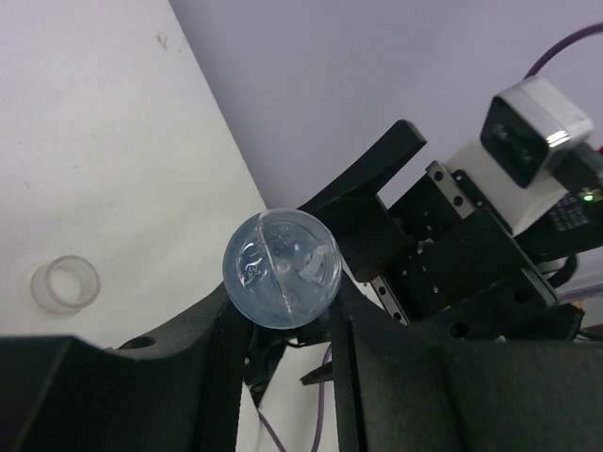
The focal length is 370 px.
Estimate how far from the lens the surface at (106,127) is. Round it. -> 0.44 metres
What's the range from the camera to the surface at (270,109)? Round it. -> 0.77 metres
How far does the camera sit from the surface at (119,48)? Round it. -> 0.51 metres
